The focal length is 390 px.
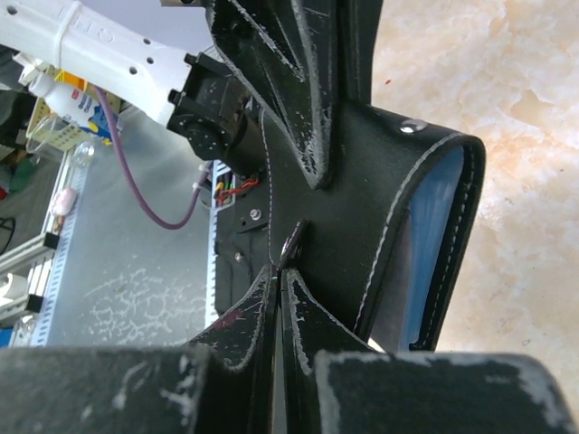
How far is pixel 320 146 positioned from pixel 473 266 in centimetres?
24.6

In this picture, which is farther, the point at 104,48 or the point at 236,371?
the point at 104,48

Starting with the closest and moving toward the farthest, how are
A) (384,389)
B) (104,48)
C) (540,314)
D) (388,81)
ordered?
(384,389) < (540,314) < (104,48) < (388,81)

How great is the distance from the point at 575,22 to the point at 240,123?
334 mm

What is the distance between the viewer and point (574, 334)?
0.869 ft

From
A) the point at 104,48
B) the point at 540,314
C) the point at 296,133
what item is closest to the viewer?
the point at 296,133

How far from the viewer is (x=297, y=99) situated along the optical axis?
13.6cm

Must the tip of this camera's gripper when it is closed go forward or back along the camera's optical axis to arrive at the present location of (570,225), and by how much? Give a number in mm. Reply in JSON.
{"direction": "forward", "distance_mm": 143}

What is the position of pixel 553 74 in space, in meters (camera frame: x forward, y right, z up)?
(0.346, 0.236, 0.128)

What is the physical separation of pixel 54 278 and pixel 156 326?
1.022 feet

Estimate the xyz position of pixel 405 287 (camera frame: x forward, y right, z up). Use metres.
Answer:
(0.113, 0.034, -0.020)

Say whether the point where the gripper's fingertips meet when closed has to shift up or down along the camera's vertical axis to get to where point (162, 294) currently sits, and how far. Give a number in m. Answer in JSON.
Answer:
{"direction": "down", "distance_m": 0.079}

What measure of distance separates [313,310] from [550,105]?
1.137ft

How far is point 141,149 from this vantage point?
69.6cm

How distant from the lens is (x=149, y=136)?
0.702 meters

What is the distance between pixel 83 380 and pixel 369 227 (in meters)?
0.089

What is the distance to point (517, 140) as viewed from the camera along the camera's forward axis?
1.115ft

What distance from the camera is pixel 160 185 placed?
61.6 centimetres

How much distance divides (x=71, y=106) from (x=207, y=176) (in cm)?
32.8

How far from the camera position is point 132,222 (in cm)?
61.5

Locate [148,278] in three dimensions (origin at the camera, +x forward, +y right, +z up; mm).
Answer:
(536, -193, -85)

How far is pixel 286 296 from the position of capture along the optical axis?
0.362 ft

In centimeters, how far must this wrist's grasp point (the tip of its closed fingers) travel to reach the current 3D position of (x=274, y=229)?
2.8

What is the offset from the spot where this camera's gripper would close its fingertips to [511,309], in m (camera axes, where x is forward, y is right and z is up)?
(0.143, 0.171, -0.048)

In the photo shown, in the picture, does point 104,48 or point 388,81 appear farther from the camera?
point 388,81

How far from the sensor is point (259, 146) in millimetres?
472

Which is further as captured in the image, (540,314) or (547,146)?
(547,146)
